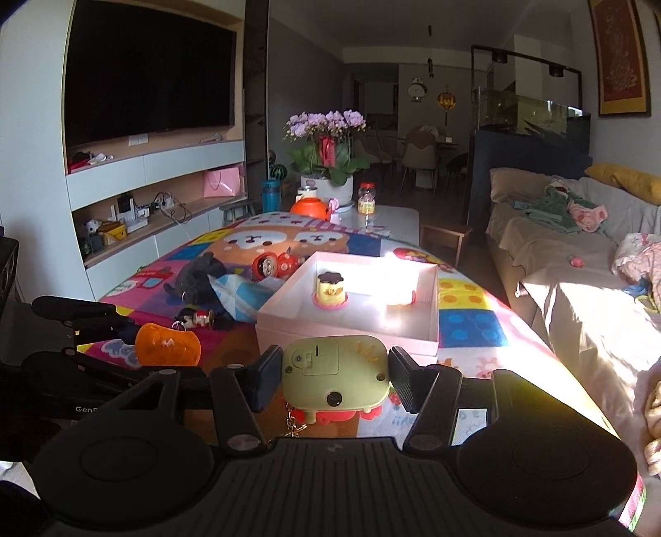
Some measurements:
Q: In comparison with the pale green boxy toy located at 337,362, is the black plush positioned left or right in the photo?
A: Left.
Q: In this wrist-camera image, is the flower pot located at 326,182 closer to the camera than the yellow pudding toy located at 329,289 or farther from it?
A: Farther.
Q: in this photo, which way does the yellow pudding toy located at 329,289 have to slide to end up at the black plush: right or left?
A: Left.
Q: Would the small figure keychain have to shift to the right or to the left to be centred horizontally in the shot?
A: Right.
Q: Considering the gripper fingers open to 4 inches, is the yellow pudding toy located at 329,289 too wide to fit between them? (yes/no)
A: No.
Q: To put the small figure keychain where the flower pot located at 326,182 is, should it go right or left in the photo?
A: Right.
